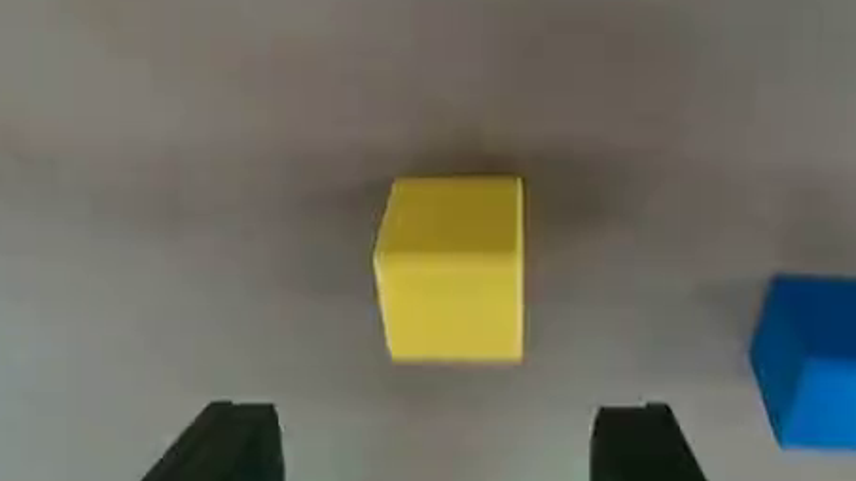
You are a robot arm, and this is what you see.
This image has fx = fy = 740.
Grasp planning: width of the yellow cube located at (449, 269) (centimeters)? No need to be exact.
Answer:
5 cm
Distance of the yellow cube located at (449, 269) from the lens?
1. 169 cm 2. 24 cm 3. 46 cm 4. 89 cm
Answer:
2. 24 cm
